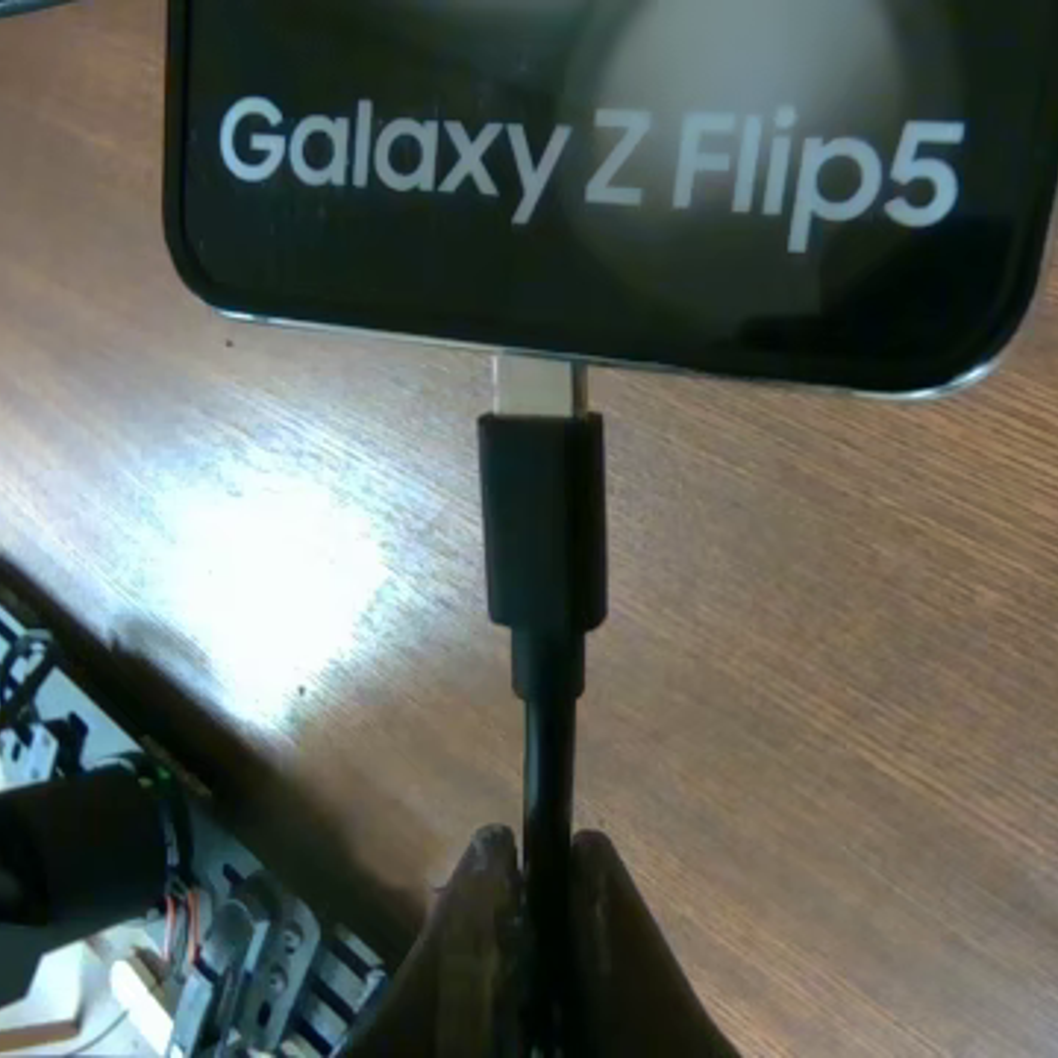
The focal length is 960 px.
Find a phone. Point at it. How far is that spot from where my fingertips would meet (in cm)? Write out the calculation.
Where the fingertips would meet: at (554, 876), depth ~ 9.5 cm
Phone: at (697, 186), depth ~ 6.7 cm
Forward = object depth - fingertip depth = 6.7 - 9.5 = -2.8 cm
Right of the fingertips ~ 1.0 cm
Down from the fingertips ~ -5.9 cm
Distance = sqrt(forward**2 + right**2 + down**2) = sqrt((-2.8)**2 + 1.0**2 + (-5.9)**2) = 6.6 cm
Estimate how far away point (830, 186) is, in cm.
6.4
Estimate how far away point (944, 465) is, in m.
0.26
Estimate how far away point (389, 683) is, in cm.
36.3
